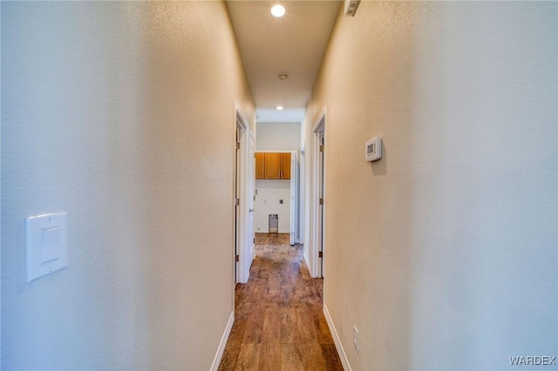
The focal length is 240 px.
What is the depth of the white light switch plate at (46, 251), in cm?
46.2
